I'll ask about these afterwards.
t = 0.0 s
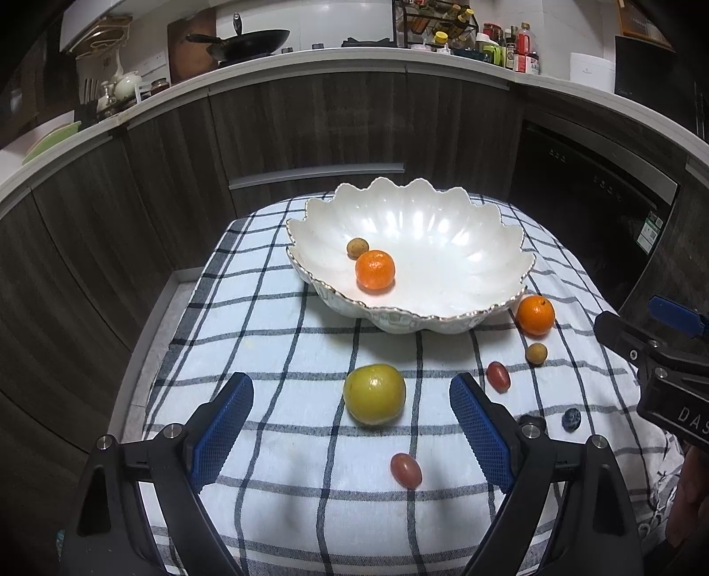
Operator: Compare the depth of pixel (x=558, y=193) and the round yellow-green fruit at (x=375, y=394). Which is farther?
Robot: It would be pixel (x=558, y=193).
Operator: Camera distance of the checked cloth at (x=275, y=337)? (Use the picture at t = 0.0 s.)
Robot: Approximately 26.9 centimeters.
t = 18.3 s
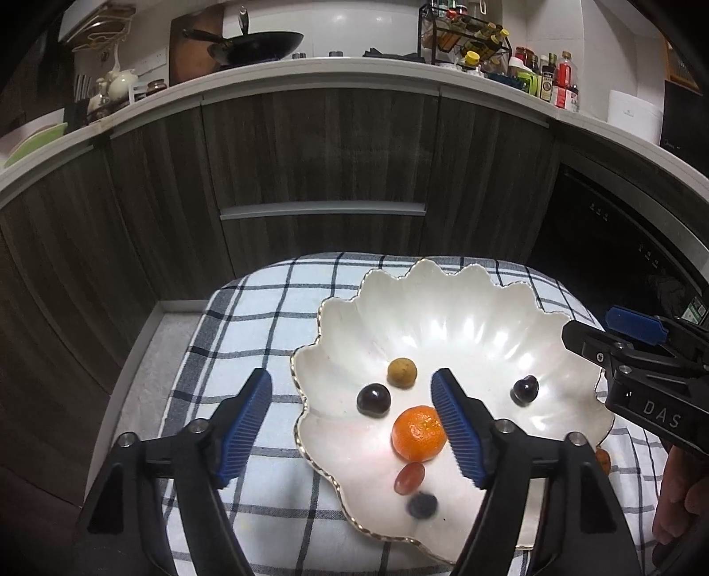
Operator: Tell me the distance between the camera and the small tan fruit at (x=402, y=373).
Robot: Approximately 23.4 centimeters.
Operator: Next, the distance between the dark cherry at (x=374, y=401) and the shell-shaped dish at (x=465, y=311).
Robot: About 15.3 centimeters, straight-line.
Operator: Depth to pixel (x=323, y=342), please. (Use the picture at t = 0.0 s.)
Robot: Approximately 26.4 centimeters.
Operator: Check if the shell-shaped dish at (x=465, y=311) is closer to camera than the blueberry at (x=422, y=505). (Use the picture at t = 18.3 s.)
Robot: no
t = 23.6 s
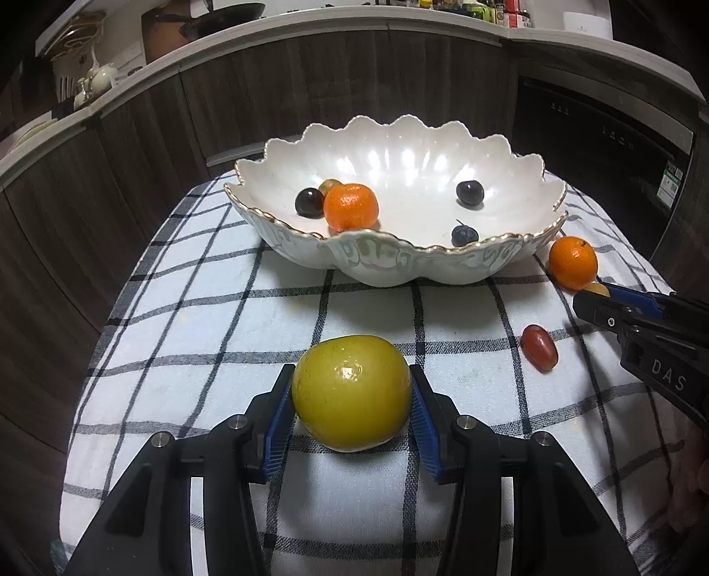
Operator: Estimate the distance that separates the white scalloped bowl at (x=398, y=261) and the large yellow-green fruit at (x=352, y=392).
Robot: Roughly 6.5 centimeters.
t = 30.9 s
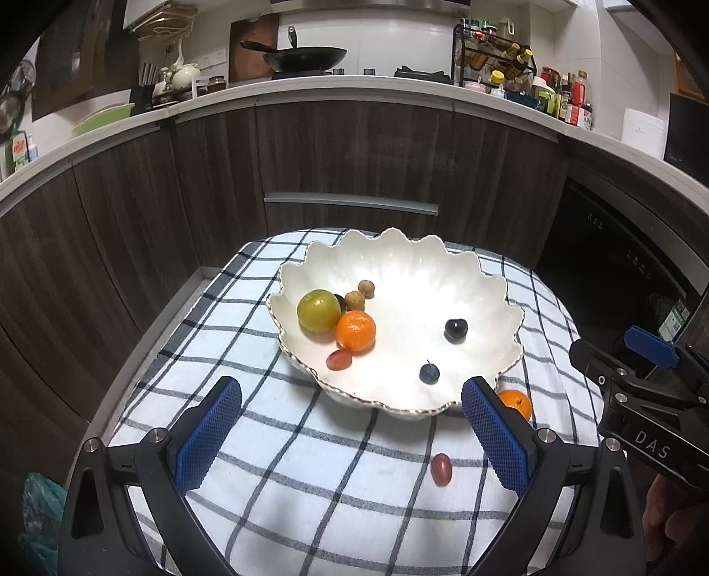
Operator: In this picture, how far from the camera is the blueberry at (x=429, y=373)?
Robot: I'd say 26.6 centimeters.
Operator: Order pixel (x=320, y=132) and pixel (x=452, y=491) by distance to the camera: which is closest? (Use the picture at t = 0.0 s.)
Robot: Pixel (x=452, y=491) is closest.
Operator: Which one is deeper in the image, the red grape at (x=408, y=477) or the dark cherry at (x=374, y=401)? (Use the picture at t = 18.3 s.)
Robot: I think the dark cherry.
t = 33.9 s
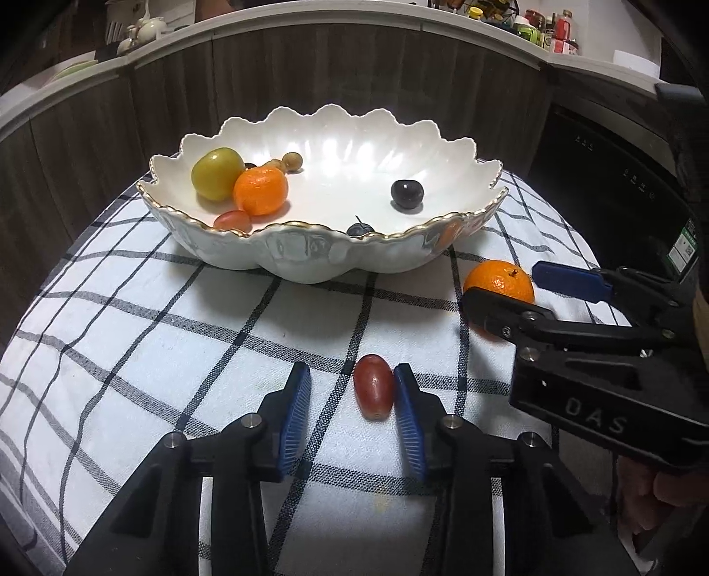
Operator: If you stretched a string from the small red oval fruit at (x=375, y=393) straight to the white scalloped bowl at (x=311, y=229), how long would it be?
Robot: About 7.1 centimeters apart.
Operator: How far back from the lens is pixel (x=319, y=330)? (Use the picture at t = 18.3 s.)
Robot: 22.5 centimeters.
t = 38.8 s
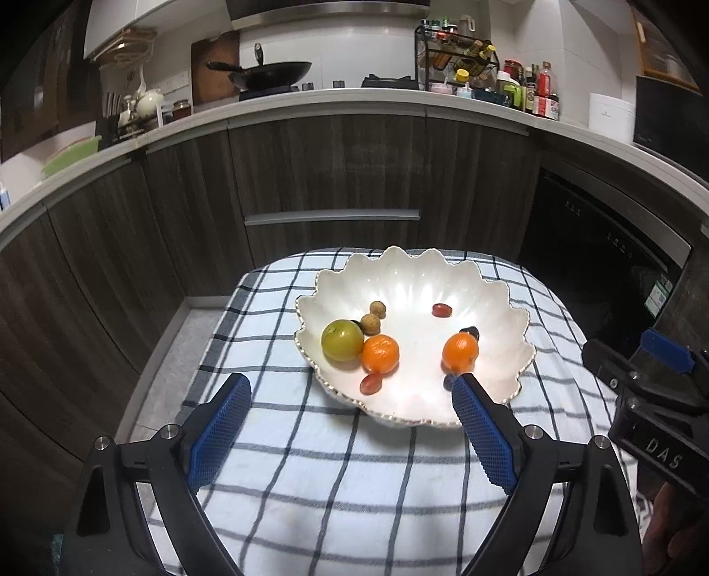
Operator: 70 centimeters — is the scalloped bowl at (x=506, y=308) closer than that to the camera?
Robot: yes
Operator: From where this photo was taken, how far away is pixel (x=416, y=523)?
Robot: Looks like 18.0 centimeters.
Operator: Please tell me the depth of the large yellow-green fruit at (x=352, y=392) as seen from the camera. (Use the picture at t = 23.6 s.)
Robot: That's 8.4 centimeters.
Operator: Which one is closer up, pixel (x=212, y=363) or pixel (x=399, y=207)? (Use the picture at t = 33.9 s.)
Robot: Pixel (x=212, y=363) is closer.
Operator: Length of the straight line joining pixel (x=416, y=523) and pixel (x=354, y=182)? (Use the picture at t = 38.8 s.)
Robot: About 81.6 centimeters.
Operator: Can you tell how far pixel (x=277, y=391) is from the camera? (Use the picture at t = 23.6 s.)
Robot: That's 9.1 centimeters.
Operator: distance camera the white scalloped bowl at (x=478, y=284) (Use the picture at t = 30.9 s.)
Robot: Estimated at 33.6 centimeters.
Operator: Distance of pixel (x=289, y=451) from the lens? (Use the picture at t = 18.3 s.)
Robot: That's 19.9 centimeters.
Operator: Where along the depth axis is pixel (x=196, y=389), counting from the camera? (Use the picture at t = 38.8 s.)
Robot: 28.8 centimeters or so.
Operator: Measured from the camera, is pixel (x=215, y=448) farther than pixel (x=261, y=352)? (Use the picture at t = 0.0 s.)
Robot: no
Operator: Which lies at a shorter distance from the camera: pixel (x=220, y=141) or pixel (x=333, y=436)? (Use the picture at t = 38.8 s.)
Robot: The nearer one is pixel (x=333, y=436).
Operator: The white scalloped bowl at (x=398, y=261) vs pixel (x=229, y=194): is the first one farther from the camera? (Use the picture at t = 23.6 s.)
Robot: no
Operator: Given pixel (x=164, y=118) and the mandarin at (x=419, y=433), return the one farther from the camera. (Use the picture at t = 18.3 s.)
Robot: Pixel (x=164, y=118), by depth.
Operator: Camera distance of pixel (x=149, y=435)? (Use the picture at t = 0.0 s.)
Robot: Maybe 17.8 centimeters.
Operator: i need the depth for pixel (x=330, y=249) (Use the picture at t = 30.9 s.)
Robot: Somewhere near 37.0 centimeters.
